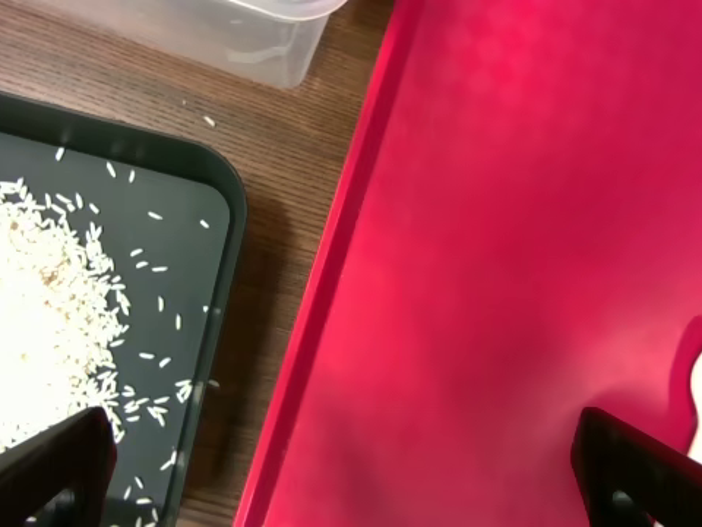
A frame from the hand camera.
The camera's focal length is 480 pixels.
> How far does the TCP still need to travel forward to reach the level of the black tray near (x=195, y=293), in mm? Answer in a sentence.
The along-axis distance from the fingertips to the black tray near (x=195, y=293) works out to 117 mm.
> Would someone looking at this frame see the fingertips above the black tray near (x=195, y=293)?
No.
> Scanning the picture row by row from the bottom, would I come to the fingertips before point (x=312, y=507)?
No.
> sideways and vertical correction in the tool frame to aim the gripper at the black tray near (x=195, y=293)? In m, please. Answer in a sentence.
To center the black tray near (x=195, y=293) on the tool axis, the gripper moves 0.069 m to the left and 0.034 m down.
